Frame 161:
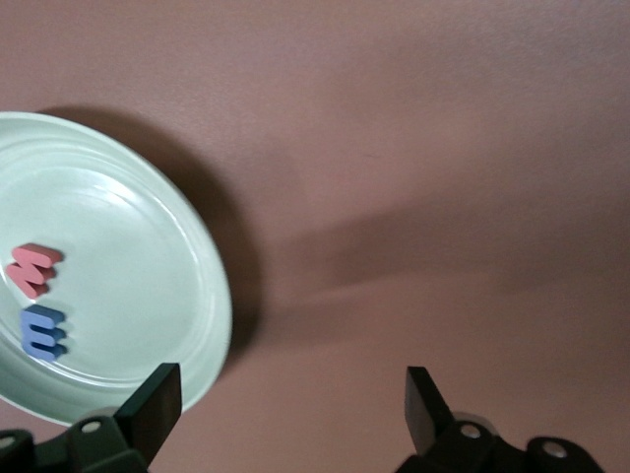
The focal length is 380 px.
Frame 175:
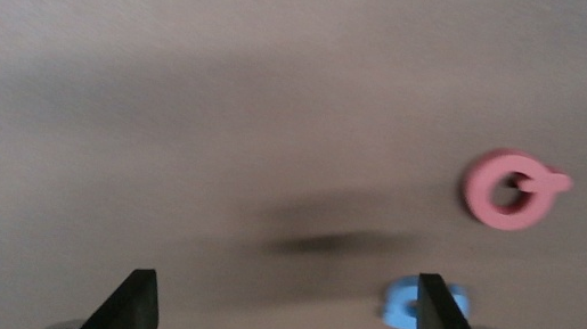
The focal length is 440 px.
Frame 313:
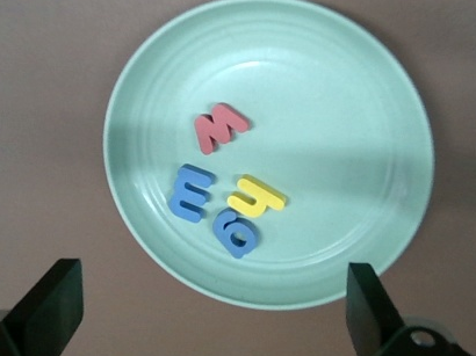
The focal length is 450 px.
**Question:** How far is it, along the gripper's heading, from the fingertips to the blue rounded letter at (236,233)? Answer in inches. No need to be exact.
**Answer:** Roughly 6 in ahead of the tips.

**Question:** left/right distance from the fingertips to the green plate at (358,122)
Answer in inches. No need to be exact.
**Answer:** Approximately 3 in to the right.

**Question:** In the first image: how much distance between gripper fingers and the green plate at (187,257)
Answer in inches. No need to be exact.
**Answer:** I estimate 4 in.

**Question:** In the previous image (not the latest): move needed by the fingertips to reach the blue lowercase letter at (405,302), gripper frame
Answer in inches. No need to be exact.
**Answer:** I'd say 2 in to the right, 1 in down and 1 in forward.

